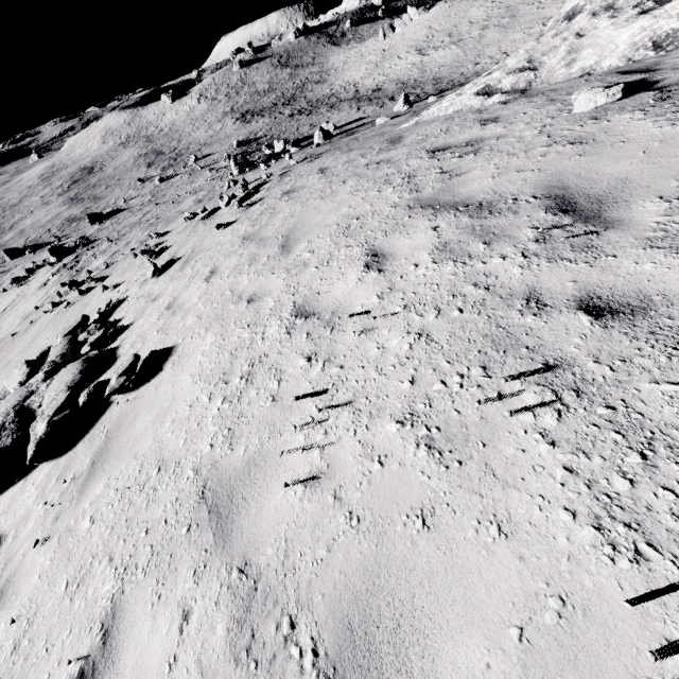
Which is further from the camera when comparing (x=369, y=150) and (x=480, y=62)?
(x=480, y=62)

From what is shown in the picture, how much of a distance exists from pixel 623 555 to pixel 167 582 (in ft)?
9.15

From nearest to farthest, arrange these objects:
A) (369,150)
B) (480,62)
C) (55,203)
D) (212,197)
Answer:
1. (369,150)
2. (212,197)
3. (480,62)
4. (55,203)

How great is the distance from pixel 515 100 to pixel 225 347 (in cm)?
696

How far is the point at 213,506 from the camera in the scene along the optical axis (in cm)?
272

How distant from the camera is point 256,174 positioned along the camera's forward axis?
2048cm

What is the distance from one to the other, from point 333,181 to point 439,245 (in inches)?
179

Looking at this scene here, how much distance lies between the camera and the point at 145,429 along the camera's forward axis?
414cm

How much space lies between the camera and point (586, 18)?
676 centimetres

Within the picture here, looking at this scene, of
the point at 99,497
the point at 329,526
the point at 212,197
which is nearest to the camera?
the point at 329,526

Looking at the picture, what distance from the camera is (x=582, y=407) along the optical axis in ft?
6.19

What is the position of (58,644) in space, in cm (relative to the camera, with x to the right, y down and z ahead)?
(-215, 234, 261)

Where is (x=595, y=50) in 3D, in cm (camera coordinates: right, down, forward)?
(457, -515, 605)

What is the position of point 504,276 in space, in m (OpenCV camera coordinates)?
(1.40, -0.54, 2.89)

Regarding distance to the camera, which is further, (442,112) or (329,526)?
(442,112)

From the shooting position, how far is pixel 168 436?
3771mm

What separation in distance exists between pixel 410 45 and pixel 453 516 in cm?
7883

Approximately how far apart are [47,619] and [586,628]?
394cm

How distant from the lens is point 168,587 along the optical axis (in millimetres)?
2436

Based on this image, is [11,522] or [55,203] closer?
[11,522]

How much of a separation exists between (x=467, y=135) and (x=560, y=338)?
5.12m

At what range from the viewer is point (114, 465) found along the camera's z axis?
3965 mm

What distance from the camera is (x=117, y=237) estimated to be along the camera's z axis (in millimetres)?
25078
